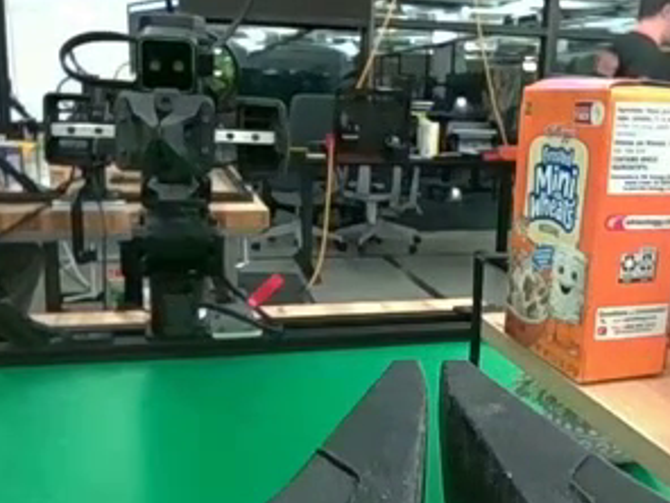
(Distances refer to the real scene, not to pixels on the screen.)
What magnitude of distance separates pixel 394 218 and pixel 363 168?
431mm

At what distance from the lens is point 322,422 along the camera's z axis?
60.8 centimetres

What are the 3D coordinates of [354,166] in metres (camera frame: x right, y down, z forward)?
(0.134, -0.558, 4.907)

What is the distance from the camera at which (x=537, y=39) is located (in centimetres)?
502.9

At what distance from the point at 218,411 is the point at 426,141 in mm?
4371

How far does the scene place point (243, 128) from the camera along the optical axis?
645 mm

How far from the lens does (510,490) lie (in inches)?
2.73

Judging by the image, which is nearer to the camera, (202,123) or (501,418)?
(501,418)

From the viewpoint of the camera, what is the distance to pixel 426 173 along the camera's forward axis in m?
5.027

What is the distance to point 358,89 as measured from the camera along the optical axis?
472.1cm

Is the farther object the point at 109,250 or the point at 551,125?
the point at 109,250

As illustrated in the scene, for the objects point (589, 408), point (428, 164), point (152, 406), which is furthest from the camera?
point (428, 164)

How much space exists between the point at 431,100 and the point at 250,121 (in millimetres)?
4429

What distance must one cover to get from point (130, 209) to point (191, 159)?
4.572 feet

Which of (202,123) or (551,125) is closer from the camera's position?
(551,125)

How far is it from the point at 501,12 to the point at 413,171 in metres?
1.222

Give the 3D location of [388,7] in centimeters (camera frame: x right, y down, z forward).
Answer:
(35.0, -157.1, 481.4)

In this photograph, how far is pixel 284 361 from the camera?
0.757 m

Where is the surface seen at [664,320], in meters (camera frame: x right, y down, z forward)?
(0.138, 0.029, 0.300)

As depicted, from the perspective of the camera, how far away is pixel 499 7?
4.956 meters

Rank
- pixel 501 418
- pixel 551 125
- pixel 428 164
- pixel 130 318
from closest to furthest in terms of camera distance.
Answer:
pixel 501 418 < pixel 551 125 < pixel 130 318 < pixel 428 164

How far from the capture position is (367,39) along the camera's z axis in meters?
4.764

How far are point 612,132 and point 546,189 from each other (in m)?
0.048
